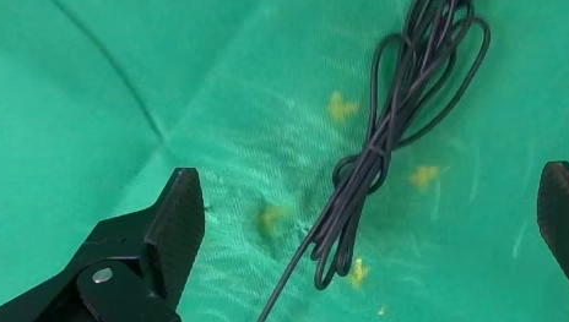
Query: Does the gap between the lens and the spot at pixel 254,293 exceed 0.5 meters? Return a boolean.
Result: false
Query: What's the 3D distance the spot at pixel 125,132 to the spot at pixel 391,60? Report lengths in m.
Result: approx. 0.121 meters
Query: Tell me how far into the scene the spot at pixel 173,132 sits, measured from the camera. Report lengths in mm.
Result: approx. 234 millimeters
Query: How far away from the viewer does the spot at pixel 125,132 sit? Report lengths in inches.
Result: approx. 9.1 inches
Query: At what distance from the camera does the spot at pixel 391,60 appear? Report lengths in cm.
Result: approx. 24.2 centimeters
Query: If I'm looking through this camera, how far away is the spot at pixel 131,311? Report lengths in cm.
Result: approx. 9.3 centimeters
